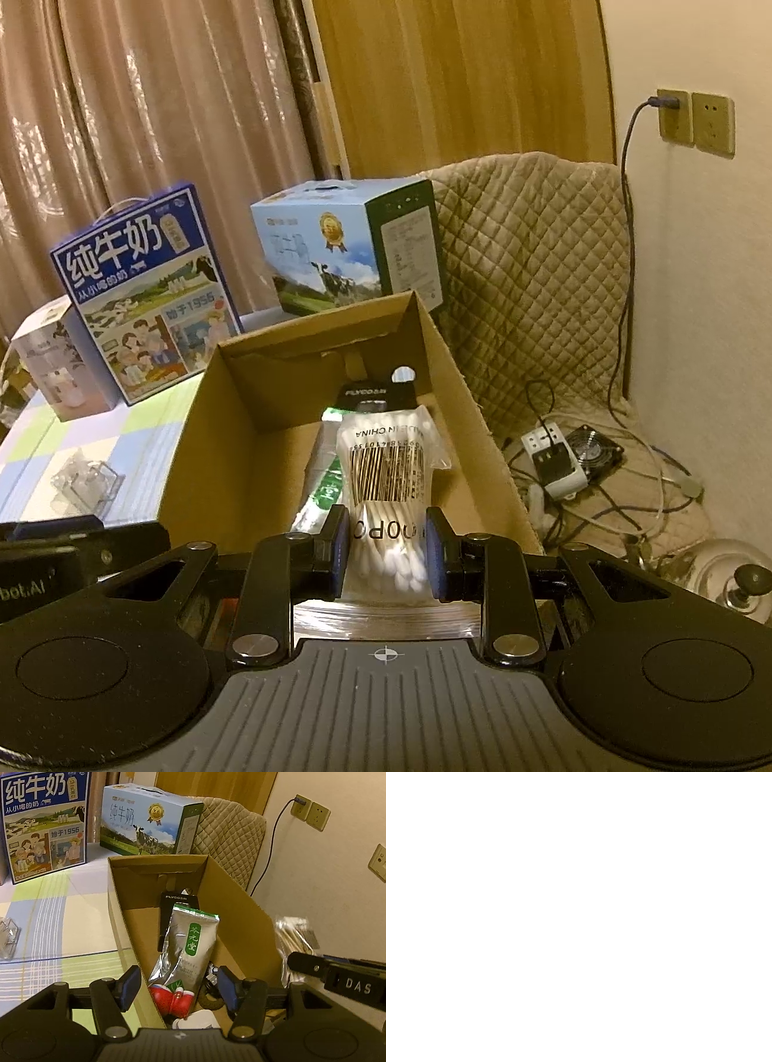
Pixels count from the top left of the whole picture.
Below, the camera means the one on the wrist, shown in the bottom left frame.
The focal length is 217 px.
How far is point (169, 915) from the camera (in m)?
0.426
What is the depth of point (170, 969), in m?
0.314
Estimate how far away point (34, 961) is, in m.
0.318
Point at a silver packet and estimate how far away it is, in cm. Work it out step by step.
Location: (188, 948)
Opposite edges: (160, 955), (205, 971)
Size in the image = sqrt((205 - 160)**2 + (971 - 955)**2) = 48 px
Physical size ~ 7.8 cm
Depth = focal length * physical size / size in the image = 217 * 7.8 / 48 = 35.3 cm
